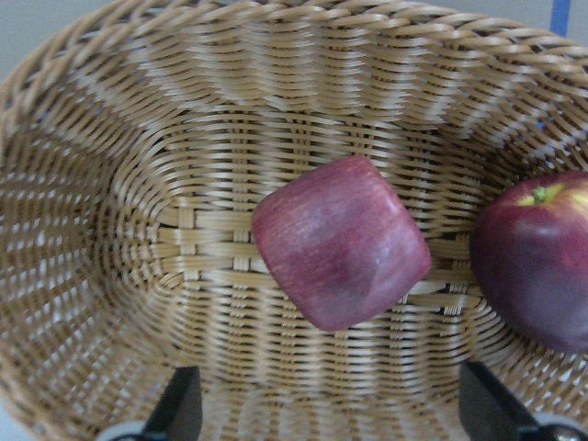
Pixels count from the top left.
<question>Can you tell how far the dark red apple at 342,245 is from the camera? [cm] No need to be exact.</question>
<answer>The z-distance from the camera to the dark red apple at 342,245 is 17 cm.</answer>
<question>In the tool frame, what's the up-or-down component of the offset to the dark red apple at 342,245 from the tool axis? [cm] No need to be exact.</question>
<answer>From the hand camera's perspective, the dark red apple at 342,245 is offset from the gripper centerline by 5 cm up.</answer>
